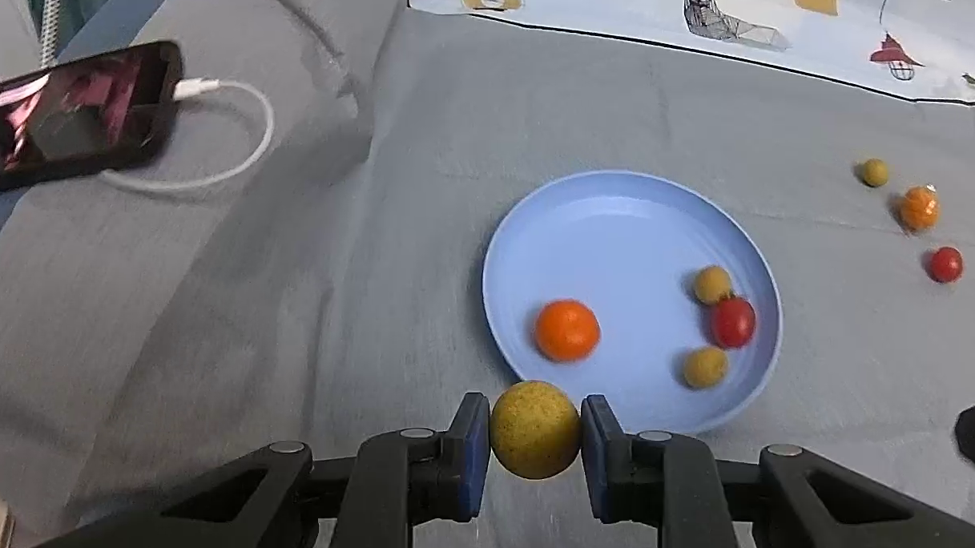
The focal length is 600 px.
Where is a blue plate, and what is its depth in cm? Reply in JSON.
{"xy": [610, 239], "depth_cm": 40.9}
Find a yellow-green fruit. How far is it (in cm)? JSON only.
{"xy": [535, 428], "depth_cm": 12.5}
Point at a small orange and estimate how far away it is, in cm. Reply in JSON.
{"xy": [566, 334], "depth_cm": 34.4}
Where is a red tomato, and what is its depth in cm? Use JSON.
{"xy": [731, 316], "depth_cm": 36.6}
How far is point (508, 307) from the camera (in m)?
0.37
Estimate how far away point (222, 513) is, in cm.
7.6
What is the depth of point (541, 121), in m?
0.48
